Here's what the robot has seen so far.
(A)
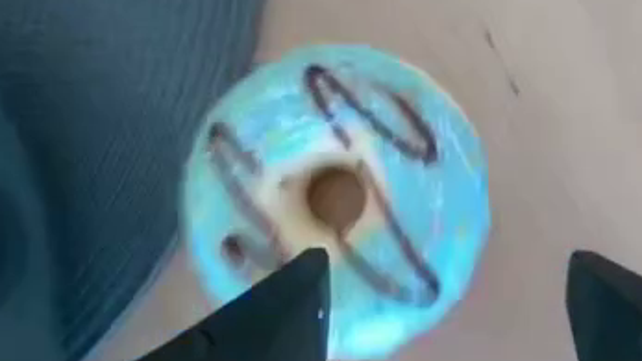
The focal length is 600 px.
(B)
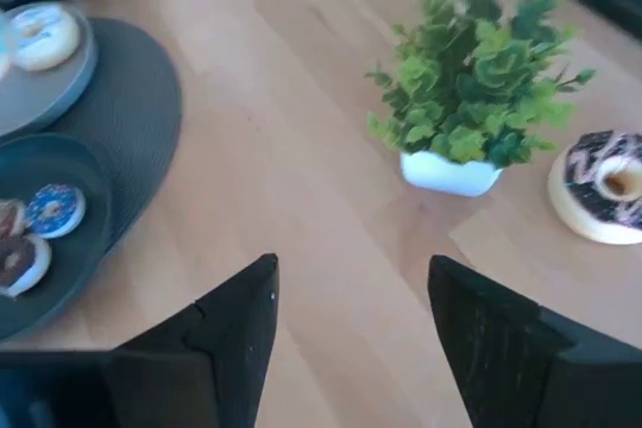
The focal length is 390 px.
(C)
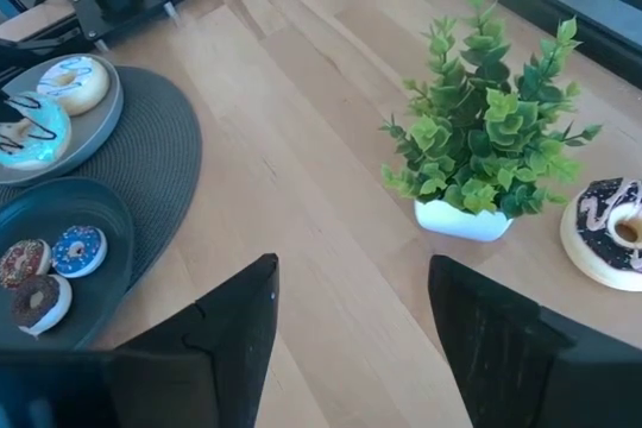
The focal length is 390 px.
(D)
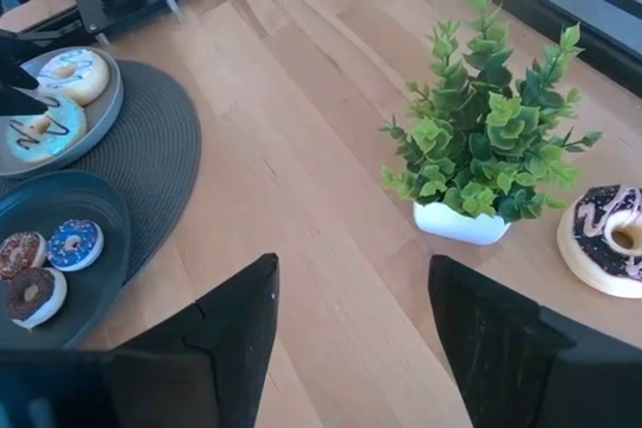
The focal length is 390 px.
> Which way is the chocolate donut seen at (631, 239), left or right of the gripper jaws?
Right.
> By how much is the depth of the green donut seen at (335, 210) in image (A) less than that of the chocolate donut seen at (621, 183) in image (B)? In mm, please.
116 mm.
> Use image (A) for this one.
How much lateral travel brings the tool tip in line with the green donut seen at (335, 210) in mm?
Left: 26 mm.
